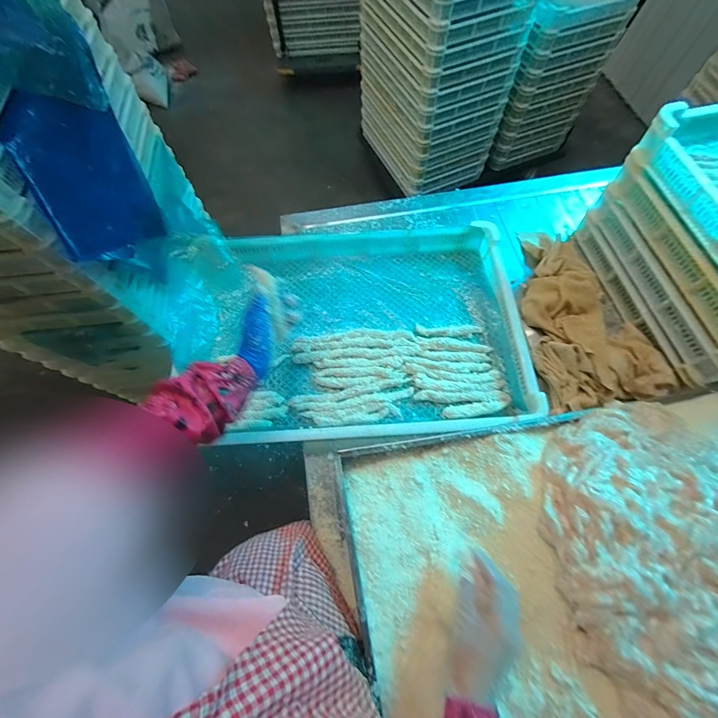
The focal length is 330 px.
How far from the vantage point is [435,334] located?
0.593m

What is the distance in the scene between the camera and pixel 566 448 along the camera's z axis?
445 millimetres

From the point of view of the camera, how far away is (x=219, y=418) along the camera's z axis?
0.394m

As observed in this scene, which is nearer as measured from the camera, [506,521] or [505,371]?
[506,521]

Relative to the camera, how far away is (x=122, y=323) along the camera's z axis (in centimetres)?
76.2

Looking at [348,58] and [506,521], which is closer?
[506,521]

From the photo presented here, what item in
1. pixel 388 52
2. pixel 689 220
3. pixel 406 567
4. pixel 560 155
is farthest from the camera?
pixel 560 155

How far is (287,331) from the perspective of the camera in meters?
0.588

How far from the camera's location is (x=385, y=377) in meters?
0.560

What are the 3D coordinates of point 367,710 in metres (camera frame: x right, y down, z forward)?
(0.007, 0.280, 0.263)

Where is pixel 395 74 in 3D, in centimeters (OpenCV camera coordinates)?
(14.7, -113.4, 131.6)

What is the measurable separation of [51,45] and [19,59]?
75mm

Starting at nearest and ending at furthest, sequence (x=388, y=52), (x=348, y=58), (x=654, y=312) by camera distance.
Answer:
(x=654, y=312) < (x=388, y=52) < (x=348, y=58)

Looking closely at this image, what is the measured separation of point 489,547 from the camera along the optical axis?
437 mm

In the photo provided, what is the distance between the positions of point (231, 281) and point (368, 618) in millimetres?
582

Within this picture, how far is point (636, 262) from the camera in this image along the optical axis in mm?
577

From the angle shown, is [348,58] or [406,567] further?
[348,58]

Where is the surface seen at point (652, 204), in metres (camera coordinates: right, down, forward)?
(0.474, -0.250, 0.533)

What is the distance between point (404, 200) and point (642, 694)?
840 mm

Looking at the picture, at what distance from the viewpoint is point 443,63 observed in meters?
1.103

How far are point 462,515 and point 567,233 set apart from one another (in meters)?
0.622

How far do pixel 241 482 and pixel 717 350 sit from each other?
142.3cm

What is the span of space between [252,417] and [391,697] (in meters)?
0.389
